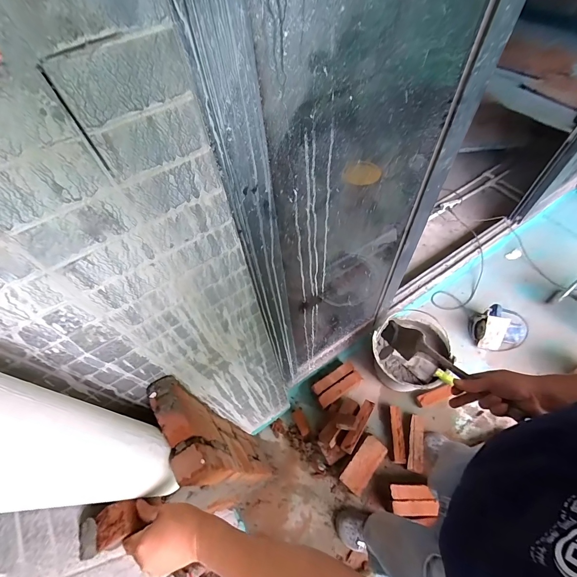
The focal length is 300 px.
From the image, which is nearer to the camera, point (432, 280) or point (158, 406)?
point (158, 406)

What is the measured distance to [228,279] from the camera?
1.534ft

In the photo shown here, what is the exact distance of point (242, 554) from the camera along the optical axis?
36.1 cm

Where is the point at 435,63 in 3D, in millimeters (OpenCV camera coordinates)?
(258, -393, 519)

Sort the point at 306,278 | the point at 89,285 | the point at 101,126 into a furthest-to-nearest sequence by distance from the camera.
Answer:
the point at 306,278 → the point at 89,285 → the point at 101,126

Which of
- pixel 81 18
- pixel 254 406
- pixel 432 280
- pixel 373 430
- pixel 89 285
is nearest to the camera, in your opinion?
pixel 81 18

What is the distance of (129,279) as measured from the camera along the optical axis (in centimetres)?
35.9

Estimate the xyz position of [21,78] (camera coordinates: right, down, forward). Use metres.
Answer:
(-0.178, -0.140, 0.197)

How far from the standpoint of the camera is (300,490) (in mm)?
1191

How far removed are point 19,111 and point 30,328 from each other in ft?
0.751

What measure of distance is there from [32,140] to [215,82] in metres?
0.191

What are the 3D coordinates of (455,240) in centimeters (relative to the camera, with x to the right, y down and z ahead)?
(105.2, -30.5, 186.4)

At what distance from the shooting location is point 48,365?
38.1 centimetres

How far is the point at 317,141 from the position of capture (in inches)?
19.02

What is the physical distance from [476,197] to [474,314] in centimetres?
101.4

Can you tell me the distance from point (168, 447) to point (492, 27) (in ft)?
3.041

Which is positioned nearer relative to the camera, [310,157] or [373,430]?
[310,157]

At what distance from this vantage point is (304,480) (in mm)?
1212

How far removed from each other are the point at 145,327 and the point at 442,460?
832mm

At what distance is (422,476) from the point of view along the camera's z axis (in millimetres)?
1167

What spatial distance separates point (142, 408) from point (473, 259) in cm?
179.9

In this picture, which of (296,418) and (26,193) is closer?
(26,193)

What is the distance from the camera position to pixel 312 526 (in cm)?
112.2
